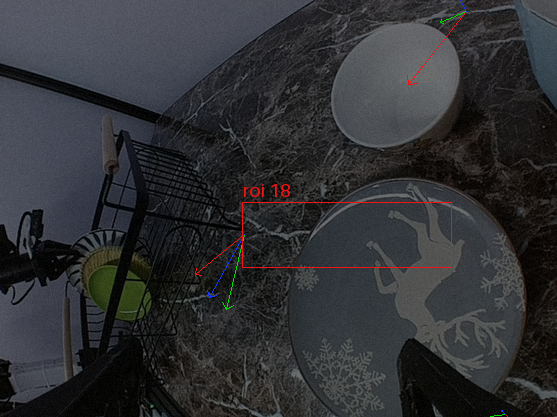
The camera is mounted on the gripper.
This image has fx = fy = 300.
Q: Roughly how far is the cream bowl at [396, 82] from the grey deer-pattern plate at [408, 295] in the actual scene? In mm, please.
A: 189 millimeters.
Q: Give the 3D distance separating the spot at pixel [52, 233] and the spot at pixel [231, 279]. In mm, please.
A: 663 millimeters.
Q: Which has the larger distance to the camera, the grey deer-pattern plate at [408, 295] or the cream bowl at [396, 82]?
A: The cream bowl.
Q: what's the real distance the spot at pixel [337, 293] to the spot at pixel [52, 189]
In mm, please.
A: 854 millimeters.
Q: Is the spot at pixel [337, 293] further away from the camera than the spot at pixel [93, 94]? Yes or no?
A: No.
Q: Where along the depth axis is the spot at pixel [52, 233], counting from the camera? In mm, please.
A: 714 millimeters.
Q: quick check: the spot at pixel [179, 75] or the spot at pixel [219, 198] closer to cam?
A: The spot at pixel [219, 198].
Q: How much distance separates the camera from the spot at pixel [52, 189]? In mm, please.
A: 721 millimeters.
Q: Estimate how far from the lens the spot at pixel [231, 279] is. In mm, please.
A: 405 millimeters.
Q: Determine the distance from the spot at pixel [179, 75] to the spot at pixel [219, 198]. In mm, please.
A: 433 millimeters.
